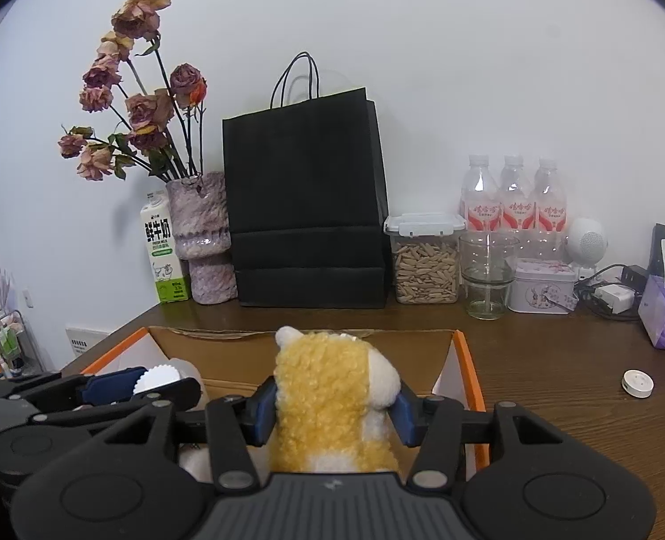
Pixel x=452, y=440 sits 68 millimetres from the camera.
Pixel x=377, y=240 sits 471 millimetres from the camera.
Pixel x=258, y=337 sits 301 millimetres from the camera.
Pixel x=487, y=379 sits 294 millimetres from the camera.
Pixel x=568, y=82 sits 405 millimetres from the camera.
